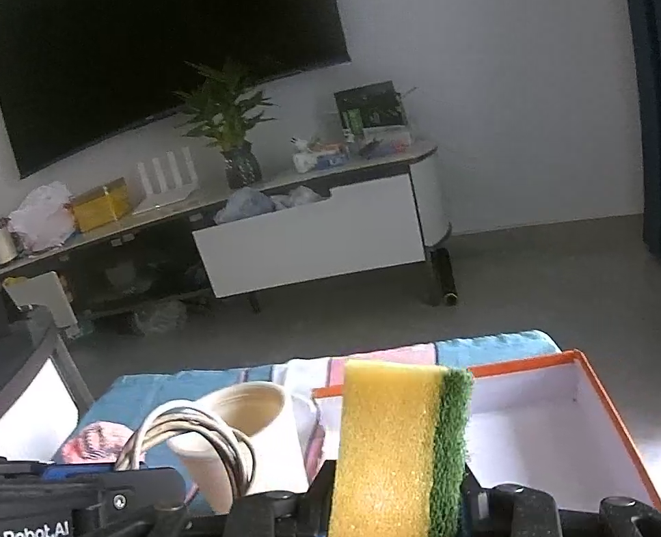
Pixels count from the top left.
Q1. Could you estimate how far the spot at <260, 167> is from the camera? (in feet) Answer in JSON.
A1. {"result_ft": 5.6}

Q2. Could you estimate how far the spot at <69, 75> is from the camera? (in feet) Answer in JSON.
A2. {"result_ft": 5.4}

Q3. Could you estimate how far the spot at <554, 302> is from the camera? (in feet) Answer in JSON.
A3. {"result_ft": 4.3}

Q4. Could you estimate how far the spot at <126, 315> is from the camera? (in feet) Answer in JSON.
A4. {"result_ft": 6.0}

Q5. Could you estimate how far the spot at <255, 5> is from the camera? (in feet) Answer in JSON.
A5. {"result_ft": 4.8}

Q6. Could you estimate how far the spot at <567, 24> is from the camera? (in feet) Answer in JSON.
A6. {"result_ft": 4.5}

